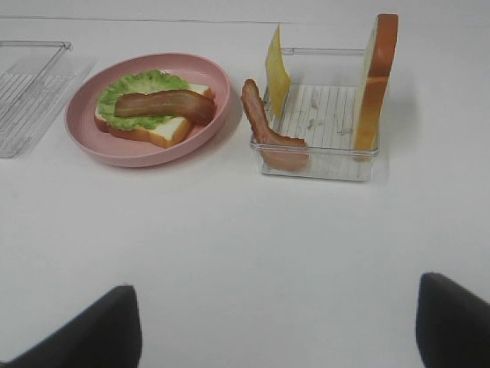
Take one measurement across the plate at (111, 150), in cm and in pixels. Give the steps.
Actual span ≈ 20.0 cm
Opposite edges: (68, 130), (230, 90)
Span in pixels = √((230 - 68)² + (130 - 90)²) = 167 px
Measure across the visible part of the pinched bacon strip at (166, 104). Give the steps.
Actual span ≈ 12.0 cm
Opposite edges: (118, 100), (215, 109)
Span in pixels = √((215 - 118)² + (109 - 100)²) = 97 px
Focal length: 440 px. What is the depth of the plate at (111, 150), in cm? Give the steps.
Distance from the camera = focal length × actual span / span in pixels = 440 × 20.0 / 167 = 52.7 cm
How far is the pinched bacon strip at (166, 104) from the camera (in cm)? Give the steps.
Distance from the camera = focal length × actual span / span in pixels = 440 × 12.0 / 97 = 54.4 cm
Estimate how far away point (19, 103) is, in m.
0.607
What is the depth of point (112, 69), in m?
0.602
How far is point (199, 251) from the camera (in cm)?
43.0
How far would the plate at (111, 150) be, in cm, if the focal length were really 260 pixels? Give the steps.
Distance from the camera = focal length × actual span / span in pixels = 260 × 20.0 / 167 = 31.1 cm
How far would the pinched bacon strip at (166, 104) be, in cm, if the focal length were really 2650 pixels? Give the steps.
Distance from the camera = focal length × actual span / span in pixels = 2650 × 12.0 / 97 = 327.8 cm
